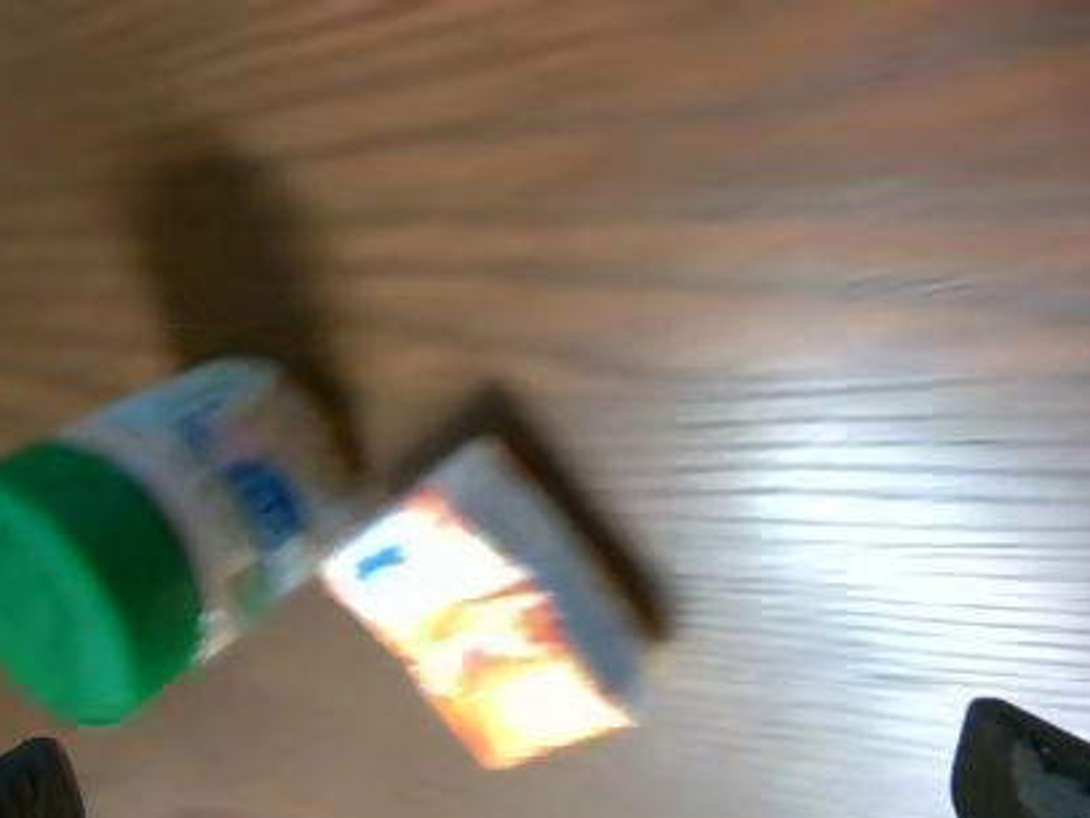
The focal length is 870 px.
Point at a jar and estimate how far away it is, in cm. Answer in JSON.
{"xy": [126, 538], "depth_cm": 18.4}
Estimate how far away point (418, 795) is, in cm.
29.8
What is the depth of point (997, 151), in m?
0.141
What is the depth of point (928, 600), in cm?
17.9
